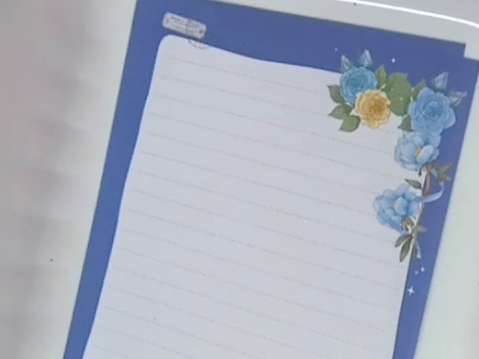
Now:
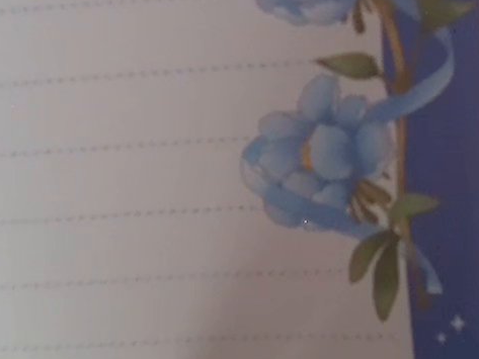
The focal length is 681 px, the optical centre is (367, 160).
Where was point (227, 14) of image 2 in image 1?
[384, 158]
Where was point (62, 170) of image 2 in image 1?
[321, 186]
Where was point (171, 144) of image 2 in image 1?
[356, 188]
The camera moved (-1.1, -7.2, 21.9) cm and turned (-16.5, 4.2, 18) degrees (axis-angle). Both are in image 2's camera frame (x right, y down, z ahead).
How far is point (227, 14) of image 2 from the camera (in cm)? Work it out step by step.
Same point in image 1: (384, 158)
Lens distortion: small, but non-square pixels can throw off triangulation
Depth by eye ~ 9.5 cm
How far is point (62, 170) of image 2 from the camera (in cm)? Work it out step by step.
Same point in image 1: (321, 186)
Lens distortion: small
With the camera's turn undone = (321, 186) rotated by (16.5, -4.2, -18) degrees = (248, 11)
Shift in x = 248 - 62 = 186 px
Pixels from centre = 248 - 367 = -119 px
Depth = (focal length * move right - pixels from centre * move ahead) / shift = (681 * (-1.1) - (-119) * 21.9) / 186 = (-749.1 - (-2606.1)) / 186 = 1857 / 186 = 10.0 cm
